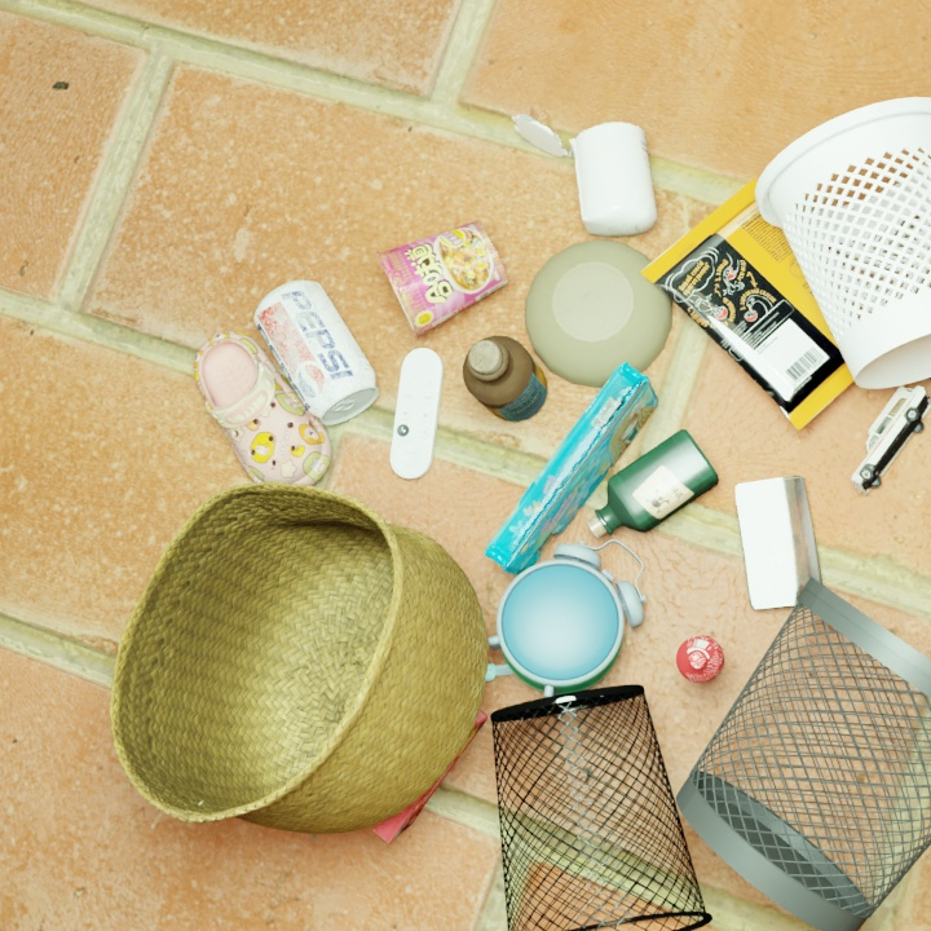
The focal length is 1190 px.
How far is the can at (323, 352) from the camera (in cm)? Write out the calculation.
Endpoints: (277, 287), (357, 415)
Real span ≈ 15.4 cm
Apparent span = √((357 − 277)² + (415 − 287)²) = 151 px
Depth = focal length × real span / apparent span = 1190 × 15.4 / 151 = 121.4 cm
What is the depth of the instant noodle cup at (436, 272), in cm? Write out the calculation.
Endpoints: (396, 297), (496, 249)
Real span ≈ 11.3 cm
Apparent span = √((496 − 396)² + (297 − 249)²) = 111 px
Depth = focal length × real span / apparent span = 1190 × 11.3 / 111 = 121.1 cm
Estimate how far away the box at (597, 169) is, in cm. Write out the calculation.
Endpoints: (516, 131), (643, 131)
Real span ≈ 12.9 cm
Apparent span = 643 − 516 = 127 px
Depth = focal length × real span / apparent span = 1190 × 12.9 / 127 = 120.9 cm
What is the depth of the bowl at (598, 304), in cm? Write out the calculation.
Endpoints: (598, 239), (598, 387)
Real span ≈ 14.8 cm
Apparent span = 387 − 239 = 148 px
Depth = focal length × real span / apparent span = 1190 × 14.8 / 148 = 119.0 cm
